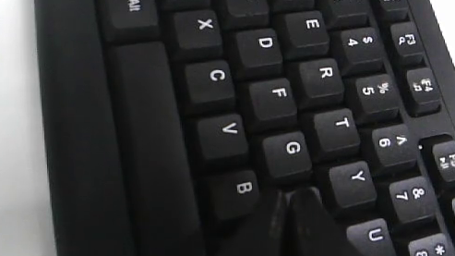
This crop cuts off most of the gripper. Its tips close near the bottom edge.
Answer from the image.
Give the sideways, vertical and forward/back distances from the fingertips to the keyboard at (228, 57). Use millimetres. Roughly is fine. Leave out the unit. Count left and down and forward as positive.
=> 19, -39, 50
